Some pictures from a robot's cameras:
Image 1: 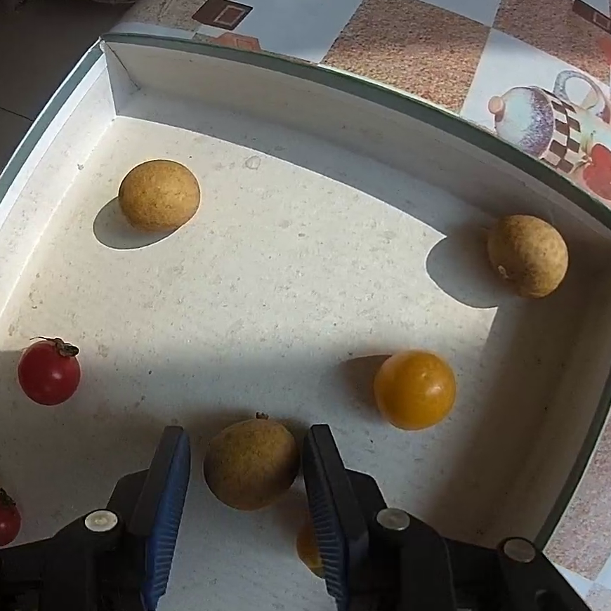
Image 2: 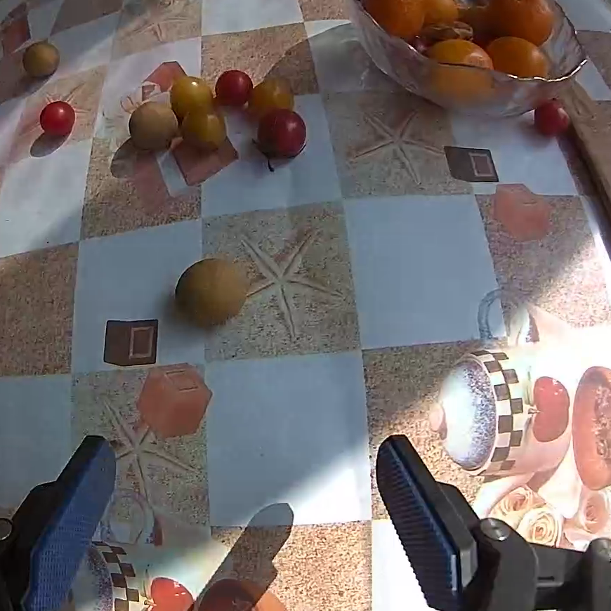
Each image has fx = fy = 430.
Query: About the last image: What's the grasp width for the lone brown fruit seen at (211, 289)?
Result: approximately 1.2 inches
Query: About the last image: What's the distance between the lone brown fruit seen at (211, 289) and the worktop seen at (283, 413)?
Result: approximately 2.2 inches
